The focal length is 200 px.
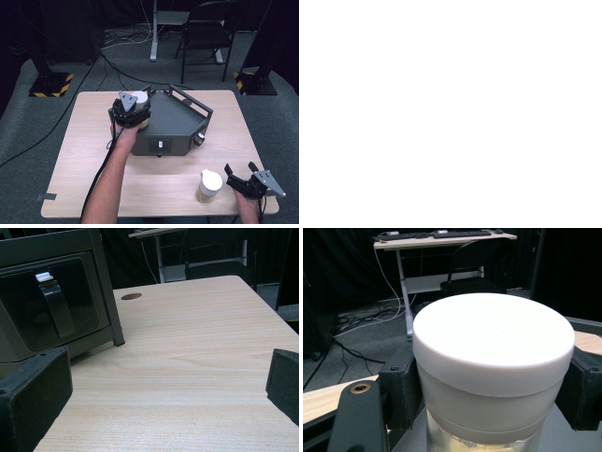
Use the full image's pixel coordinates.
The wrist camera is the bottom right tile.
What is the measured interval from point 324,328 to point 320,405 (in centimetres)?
143.9

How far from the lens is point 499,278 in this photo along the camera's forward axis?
1731mm

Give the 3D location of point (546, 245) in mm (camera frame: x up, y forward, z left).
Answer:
(602, 1244, -596)

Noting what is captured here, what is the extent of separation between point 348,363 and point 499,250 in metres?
1.30

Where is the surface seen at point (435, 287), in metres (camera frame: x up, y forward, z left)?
(0.524, 2.035, 0.168)

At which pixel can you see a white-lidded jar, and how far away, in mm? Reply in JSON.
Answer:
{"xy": [492, 363], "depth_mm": 50}

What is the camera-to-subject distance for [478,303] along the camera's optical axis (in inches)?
3.27

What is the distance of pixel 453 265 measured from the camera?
129.1 centimetres

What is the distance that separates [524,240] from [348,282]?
1.86 metres

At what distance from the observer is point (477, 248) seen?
1.25m

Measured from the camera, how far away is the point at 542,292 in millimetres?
1375

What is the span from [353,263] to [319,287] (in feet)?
1.27

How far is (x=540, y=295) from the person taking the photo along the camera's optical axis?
1397 millimetres

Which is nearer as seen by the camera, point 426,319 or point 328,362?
point 426,319

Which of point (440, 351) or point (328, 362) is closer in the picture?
point (440, 351)

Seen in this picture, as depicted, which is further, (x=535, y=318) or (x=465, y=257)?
(x=465, y=257)

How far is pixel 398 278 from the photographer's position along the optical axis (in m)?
2.02

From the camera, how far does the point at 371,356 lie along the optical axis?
5.029 feet
